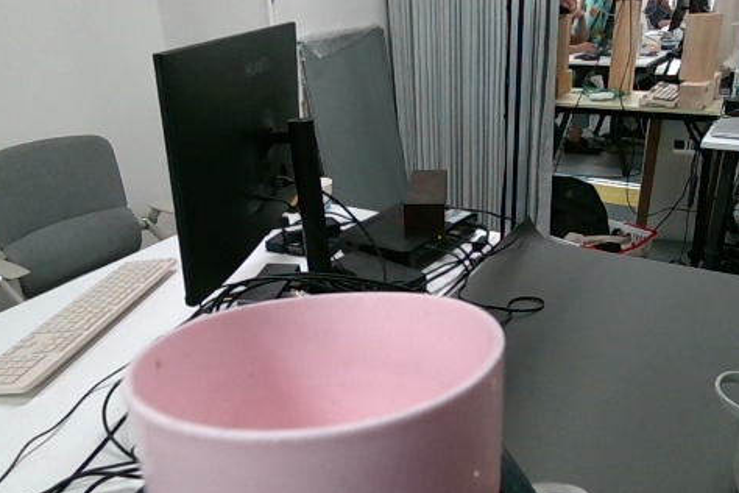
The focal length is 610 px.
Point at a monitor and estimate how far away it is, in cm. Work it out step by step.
Pixel: (228, 89)
Edge pixels: (223, 38), (252, 249)
Size in pixels = sqrt((252 - 223)^2 + (249 - 38)^2) = 213 px
Actual size: about 30.9 cm
Depth = focal length * actual size / size in pixels = 610 * 30.9 / 213 = 88.5 cm
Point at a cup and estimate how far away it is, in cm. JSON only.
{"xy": [317, 432], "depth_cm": 8.8}
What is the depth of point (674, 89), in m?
2.506
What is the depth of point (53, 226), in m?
1.874
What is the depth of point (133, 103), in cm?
246.6
